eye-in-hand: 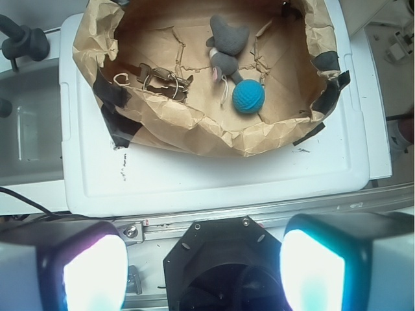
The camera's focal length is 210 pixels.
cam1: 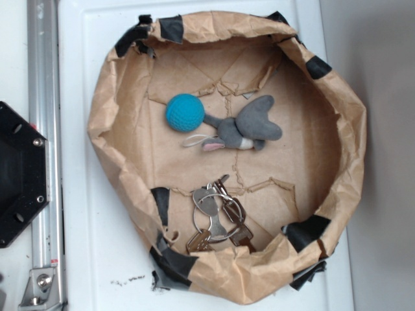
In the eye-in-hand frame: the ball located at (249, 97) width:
40 millimetres
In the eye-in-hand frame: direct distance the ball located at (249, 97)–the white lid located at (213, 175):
109 millimetres
